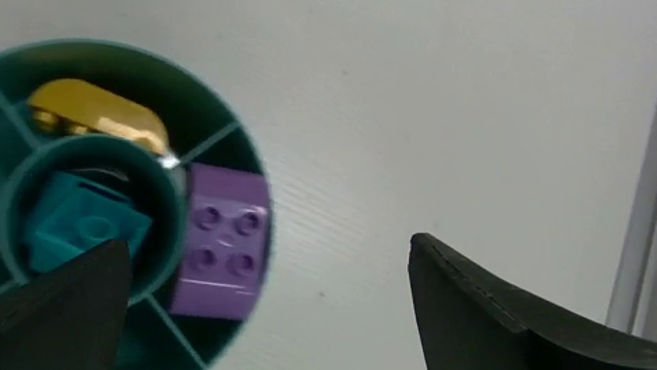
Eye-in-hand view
**Quick check: is the purple brick located at (228, 222) less than 5cm wide?
1. Yes
2. No**
1

**Should the purple brick located at (228, 222) be slid right or left to be centred horizontally, assuming the camera doesn't move?
1. left
2. right**
2

